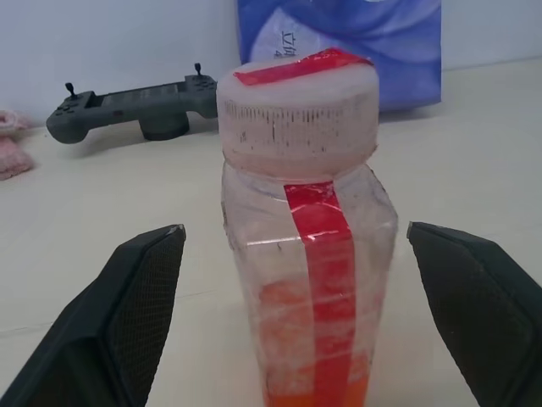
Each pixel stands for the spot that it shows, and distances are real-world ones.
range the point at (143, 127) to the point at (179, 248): 40.2 cm
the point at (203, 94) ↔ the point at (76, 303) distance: 39.8 cm
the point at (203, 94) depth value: 42.4 cm
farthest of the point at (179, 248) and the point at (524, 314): The point at (179, 248)
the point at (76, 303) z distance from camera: 6.3 cm
